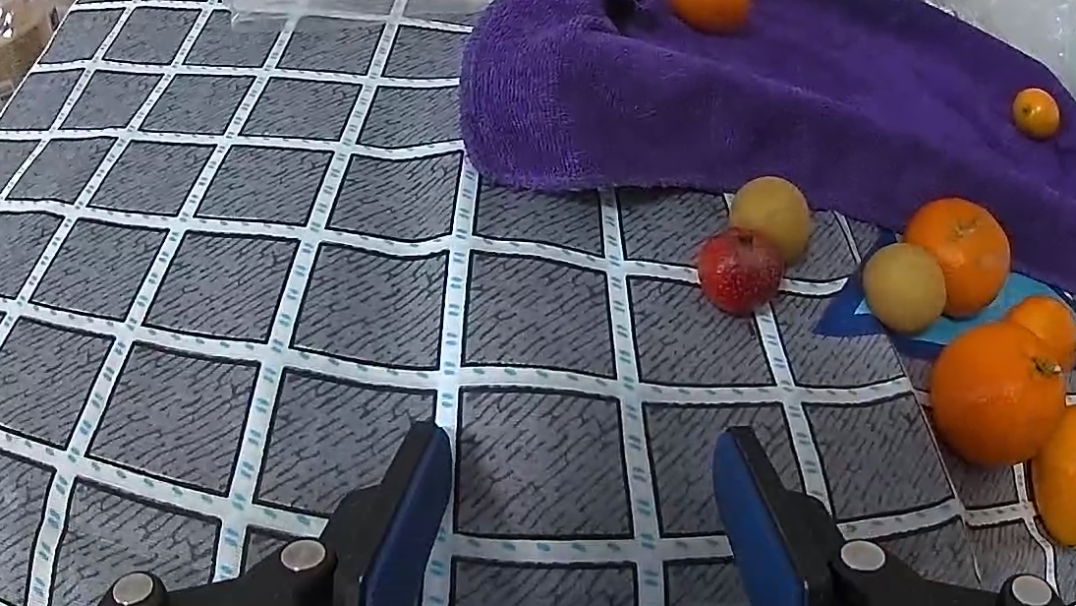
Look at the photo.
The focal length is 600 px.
Input: Which side of the image centre has room free of the red fruit at (741,265), right or left?
Output: left
Input: In a 1x2 grid whose cells are indexed by decreasing x, which cell contains the purple towel at (856,91), column 0 or column 1?
Output: column 0
Input: Which side edge, right or left, could the red fruit at (741,265) reach only after the longer sideways trip?
Output: left
Input: Hit the purple towel at (856,91) sideways toward the nearest side edge of the frame. Which way is that, right or left?
Output: right
